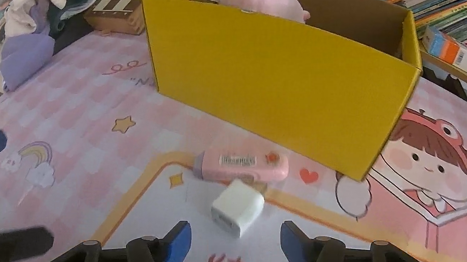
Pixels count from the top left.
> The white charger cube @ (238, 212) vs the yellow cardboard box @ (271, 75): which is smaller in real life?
The white charger cube.
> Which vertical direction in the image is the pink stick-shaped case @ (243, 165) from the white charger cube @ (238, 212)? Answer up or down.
Up.
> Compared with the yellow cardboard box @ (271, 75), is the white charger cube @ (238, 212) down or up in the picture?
Down.
